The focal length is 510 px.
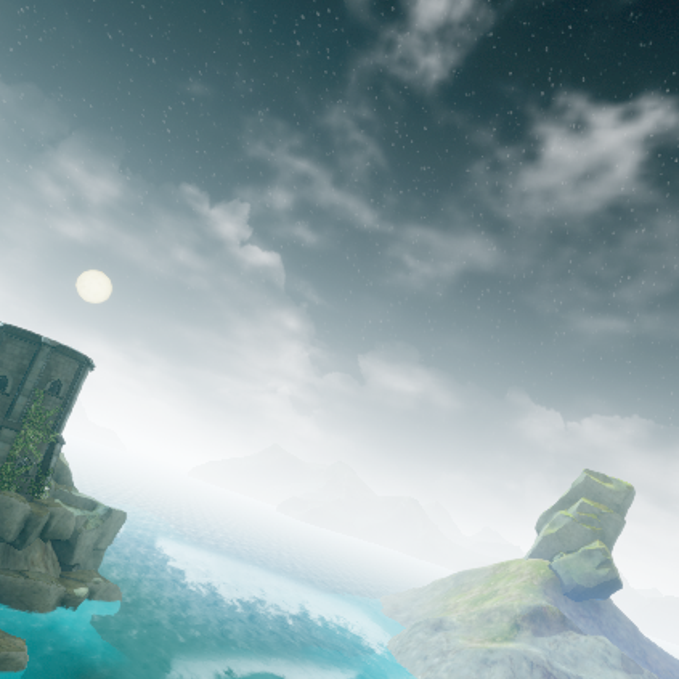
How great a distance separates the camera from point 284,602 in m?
68.1

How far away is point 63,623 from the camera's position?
28.1 m

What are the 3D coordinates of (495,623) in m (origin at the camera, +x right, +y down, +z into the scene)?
(13.87, 25.76, 44.09)

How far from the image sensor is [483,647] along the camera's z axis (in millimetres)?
39282

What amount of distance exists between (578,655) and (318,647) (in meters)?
25.1

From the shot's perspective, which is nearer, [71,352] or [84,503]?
[71,352]

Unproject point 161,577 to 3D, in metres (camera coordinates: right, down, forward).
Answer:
(-27.04, 36.38, 72.99)

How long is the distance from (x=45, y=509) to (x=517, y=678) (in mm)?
34978

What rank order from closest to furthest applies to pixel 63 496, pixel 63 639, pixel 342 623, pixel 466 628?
pixel 63 639, pixel 63 496, pixel 466 628, pixel 342 623

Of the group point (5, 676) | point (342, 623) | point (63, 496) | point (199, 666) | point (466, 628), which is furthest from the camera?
point (342, 623)

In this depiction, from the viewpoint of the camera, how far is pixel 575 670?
39.4m

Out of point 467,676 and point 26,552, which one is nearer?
point 26,552

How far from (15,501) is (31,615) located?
6308 millimetres

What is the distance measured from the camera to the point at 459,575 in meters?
67.4

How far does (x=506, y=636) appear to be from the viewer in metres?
42.1

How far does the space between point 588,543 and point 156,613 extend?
5321 cm

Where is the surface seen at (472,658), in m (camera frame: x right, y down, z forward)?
(10.33, 25.15, 37.99)

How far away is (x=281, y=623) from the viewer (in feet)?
207

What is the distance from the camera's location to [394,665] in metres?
40.7

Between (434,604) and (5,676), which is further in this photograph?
(434,604)

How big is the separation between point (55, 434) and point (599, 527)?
63024 millimetres

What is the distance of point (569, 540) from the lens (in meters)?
64.1

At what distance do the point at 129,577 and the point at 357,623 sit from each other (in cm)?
3628
